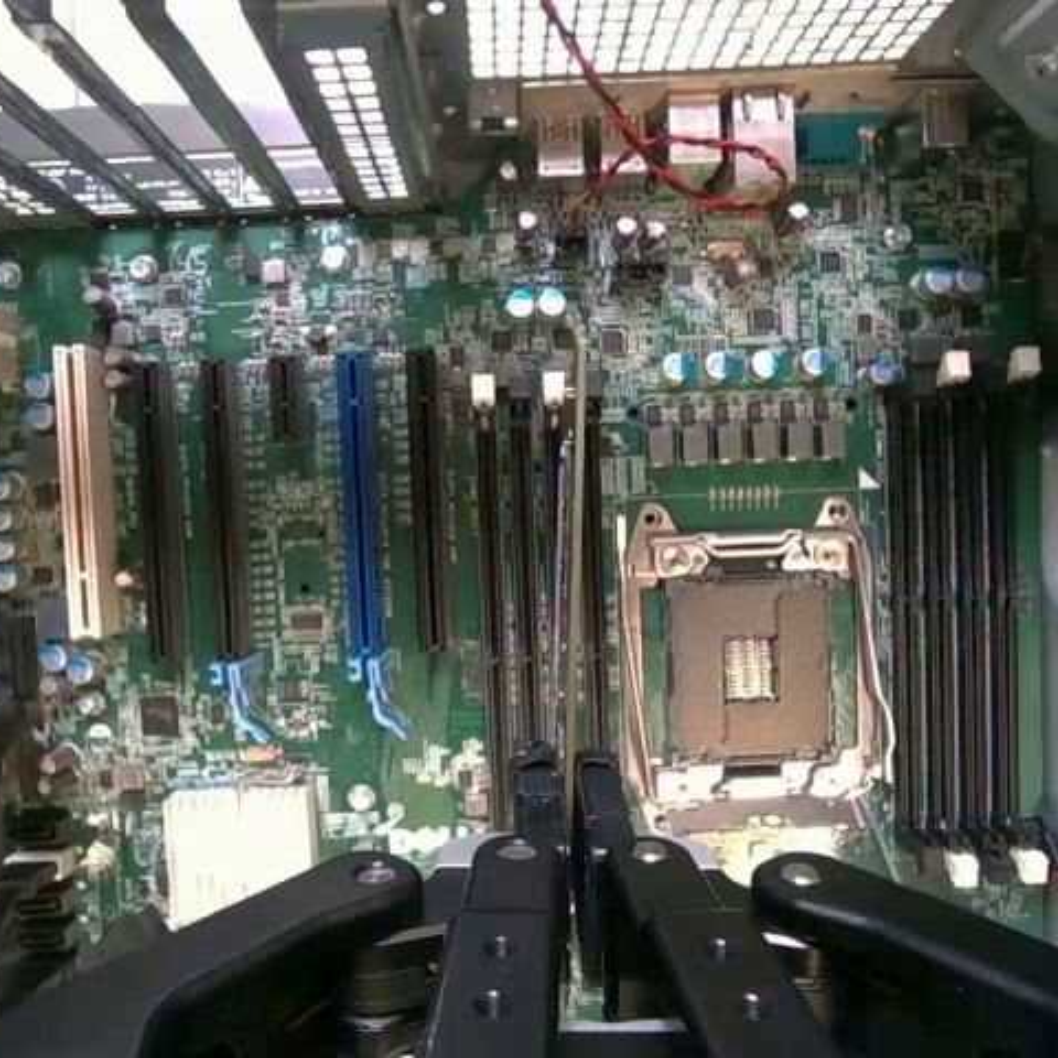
Set the gripper width for the open cpu socket: how wide is it? A rough figure will do.
=> 8 cm
From this vantage point, how far off is the motherboard? A rough figure will do.
=> 27 cm
